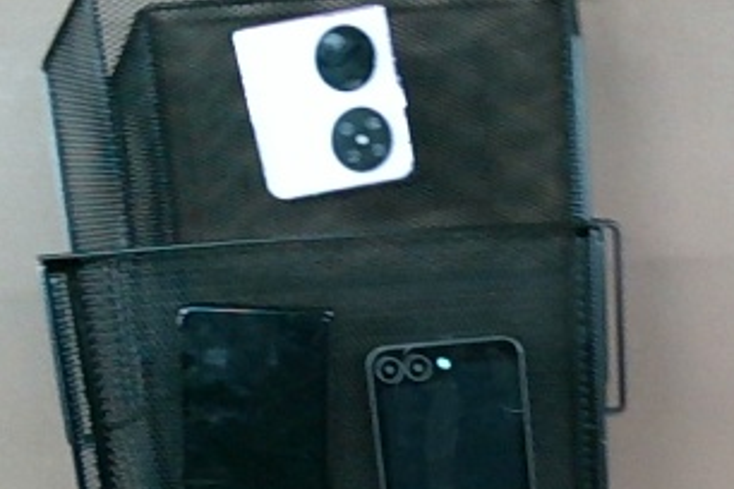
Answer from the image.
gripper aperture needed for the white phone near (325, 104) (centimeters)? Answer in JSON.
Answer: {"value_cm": 7.7}
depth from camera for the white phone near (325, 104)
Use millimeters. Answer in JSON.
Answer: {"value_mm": 461}
